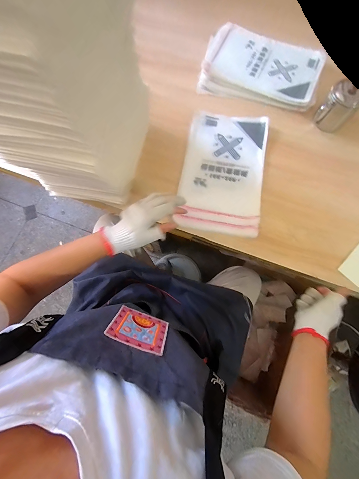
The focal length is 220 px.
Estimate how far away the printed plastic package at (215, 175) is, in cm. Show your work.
Opposite edges: (226, 116), (213, 232)
Physical span ≈ 30.7 cm
Apparent span = √((226 - 213)² + (232 - 116)²) = 117 px
Depth = focal length · physical span / apparent span = 220 · 30.7 / 117 = 57.7 cm
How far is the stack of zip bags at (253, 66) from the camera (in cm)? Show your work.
Opposite edges: (204, 54), (316, 86)
Physical span ≈ 34.8 cm
Apparent span = √((316 - 204)² + (86 - 54)²) = 116 px
Depth = focal length · physical span / apparent span = 220 · 34.8 / 116 = 66.0 cm
